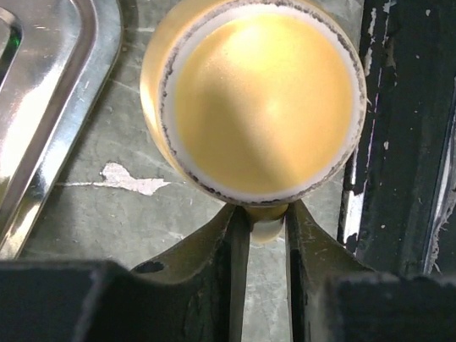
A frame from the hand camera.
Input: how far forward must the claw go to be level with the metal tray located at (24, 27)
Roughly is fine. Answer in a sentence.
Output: For the fingertips to be even with the metal tray, the arm must advance 0.07 m.
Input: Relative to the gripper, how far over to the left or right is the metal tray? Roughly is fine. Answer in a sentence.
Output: To line the gripper up with the metal tray, it needs to move 0.11 m to the left.
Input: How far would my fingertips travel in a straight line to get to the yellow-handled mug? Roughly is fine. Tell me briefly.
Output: Distance from the fingertips to the yellow-handled mug: 0.06 m.
